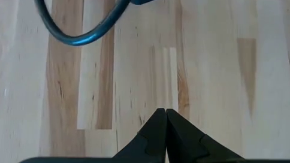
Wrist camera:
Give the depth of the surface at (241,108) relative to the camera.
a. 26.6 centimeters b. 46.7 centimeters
a. 26.6 centimeters
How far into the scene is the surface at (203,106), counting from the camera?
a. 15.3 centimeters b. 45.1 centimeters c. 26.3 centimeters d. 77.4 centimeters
c. 26.3 centimeters
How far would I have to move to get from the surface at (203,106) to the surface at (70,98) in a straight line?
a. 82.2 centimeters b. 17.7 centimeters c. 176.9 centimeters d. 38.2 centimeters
b. 17.7 centimeters
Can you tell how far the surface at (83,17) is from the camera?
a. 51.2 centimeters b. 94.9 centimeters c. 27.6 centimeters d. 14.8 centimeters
c. 27.6 centimeters
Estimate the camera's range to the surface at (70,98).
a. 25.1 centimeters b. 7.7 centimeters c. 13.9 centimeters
a. 25.1 centimeters
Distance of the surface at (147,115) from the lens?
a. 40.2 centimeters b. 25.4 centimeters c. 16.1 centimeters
b. 25.4 centimeters
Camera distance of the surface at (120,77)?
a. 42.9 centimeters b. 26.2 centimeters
b. 26.2 centimeters
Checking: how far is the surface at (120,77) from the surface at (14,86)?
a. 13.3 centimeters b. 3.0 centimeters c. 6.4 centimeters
a. 13.3 centimeters
